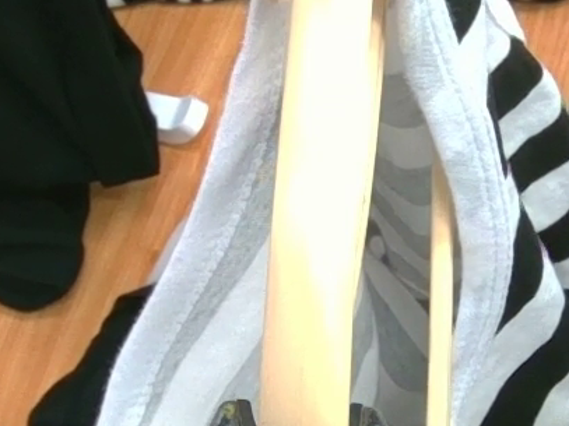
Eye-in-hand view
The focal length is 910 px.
1. Say whether the point at [115, 112] sits closer to the lens than the point at [358, 31] does.
A) No
B) Yes
A
2. From the camera, how far is the point at [169, 373]?
A) 3 in
B) 7 in
C) 2 in
D) 5 in
B
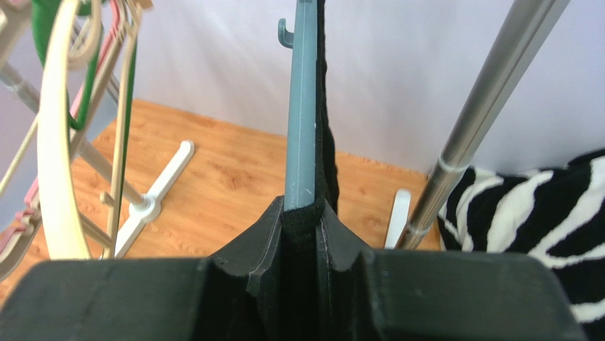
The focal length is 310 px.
3. Say whether the point at [17, 16] sits closer to the lens than the point at [548, 118] does.
A) No
B) Yes
B
4. From the camera, how far is the point at [177, 195]?
A) 27 in
B) 15 in
A
